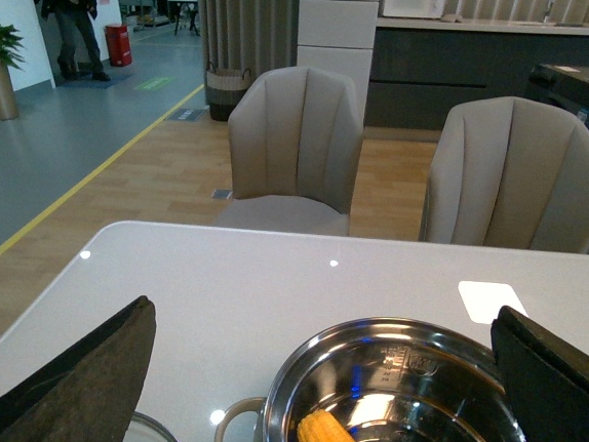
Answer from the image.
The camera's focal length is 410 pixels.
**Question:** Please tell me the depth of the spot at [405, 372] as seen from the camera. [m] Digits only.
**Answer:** 0.397

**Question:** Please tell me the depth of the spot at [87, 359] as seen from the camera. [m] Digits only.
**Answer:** 0.073

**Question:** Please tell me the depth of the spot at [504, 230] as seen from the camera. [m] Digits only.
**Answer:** 1.222

